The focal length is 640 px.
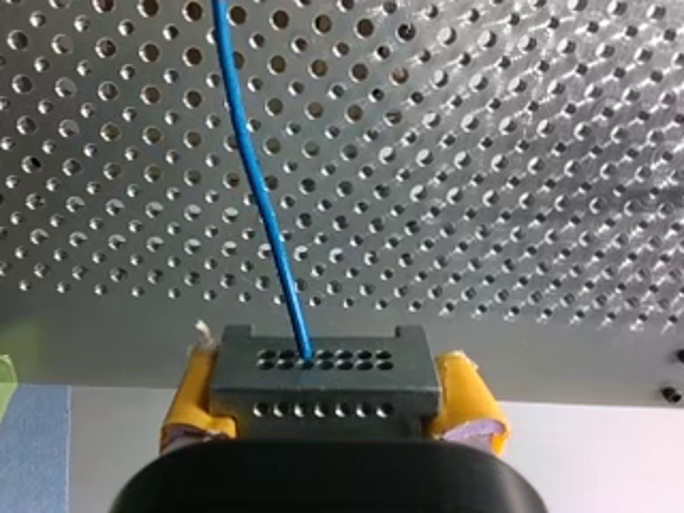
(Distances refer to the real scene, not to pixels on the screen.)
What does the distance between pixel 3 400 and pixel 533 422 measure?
614 mm

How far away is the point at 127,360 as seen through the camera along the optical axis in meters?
0.381

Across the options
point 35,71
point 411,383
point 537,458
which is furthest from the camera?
point 537,458

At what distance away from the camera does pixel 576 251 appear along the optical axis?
0.375m

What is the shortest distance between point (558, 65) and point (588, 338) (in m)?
0.171

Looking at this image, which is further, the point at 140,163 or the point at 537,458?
the point at 537,458

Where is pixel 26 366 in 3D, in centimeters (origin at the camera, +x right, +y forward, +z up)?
(-18.7, 37.6, -6.5)

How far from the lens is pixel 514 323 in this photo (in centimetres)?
39.4

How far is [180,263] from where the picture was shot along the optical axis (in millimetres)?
356

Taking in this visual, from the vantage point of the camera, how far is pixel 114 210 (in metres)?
0.342

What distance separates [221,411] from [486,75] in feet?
0.845

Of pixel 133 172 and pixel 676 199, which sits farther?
pixel 676 199

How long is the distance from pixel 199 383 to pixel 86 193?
24.2 centimetres

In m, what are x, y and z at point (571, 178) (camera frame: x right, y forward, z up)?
(0.124, 0.354, 0.042)

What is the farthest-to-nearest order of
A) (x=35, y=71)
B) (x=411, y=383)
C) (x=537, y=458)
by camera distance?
(x=537, y=458) → (x=35, y=71) → (x=411, y=383)

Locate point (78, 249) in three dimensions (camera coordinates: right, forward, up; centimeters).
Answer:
(-14.3, 34.6, 0.4)

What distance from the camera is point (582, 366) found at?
413mm

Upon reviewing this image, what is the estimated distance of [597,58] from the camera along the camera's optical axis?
1.073 ft

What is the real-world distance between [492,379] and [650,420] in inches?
22.45

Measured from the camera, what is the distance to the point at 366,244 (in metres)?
0.361

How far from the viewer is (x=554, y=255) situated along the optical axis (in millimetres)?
375

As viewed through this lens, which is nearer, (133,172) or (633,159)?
(133,172)

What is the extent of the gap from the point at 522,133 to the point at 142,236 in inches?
8.23
